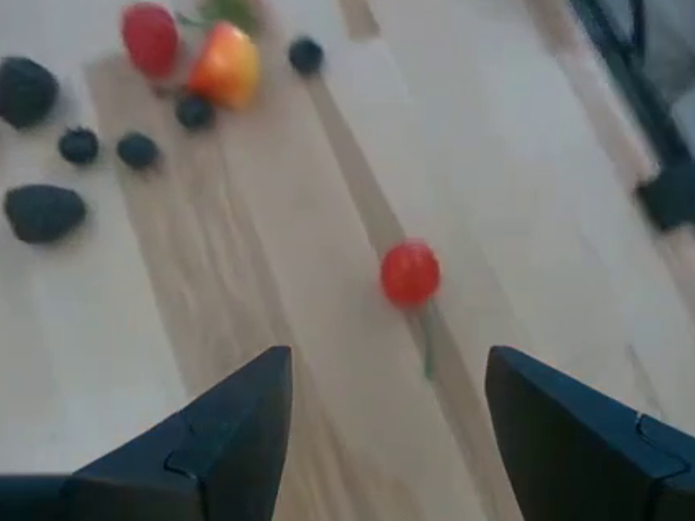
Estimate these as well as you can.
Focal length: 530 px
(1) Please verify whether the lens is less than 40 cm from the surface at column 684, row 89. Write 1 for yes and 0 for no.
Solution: 1
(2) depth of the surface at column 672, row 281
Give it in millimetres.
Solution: 228 mm from the camera.
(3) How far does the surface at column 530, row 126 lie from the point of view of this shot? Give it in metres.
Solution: Approximately 0.244 m.
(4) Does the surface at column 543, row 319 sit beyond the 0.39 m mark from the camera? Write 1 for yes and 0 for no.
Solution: 0
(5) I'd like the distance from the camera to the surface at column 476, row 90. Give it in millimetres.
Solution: 247 mm, roughly.
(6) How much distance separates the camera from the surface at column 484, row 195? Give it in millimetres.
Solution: 232 mm.
